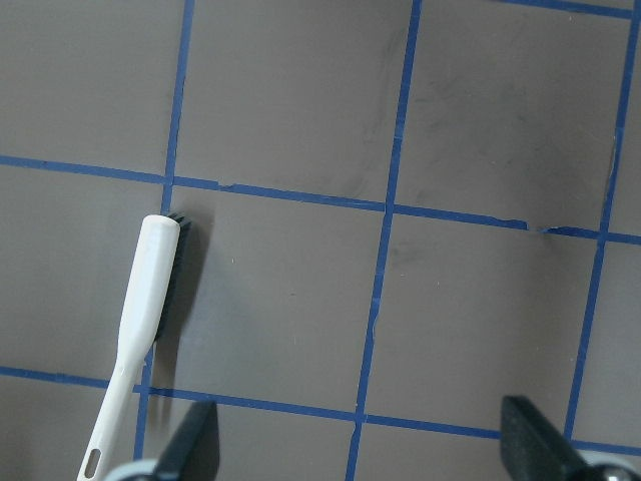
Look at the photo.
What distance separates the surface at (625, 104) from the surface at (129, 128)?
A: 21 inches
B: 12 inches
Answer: A
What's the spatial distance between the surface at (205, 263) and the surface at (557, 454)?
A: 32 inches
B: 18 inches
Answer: B
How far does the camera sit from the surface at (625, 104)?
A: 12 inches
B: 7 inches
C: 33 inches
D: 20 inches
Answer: D
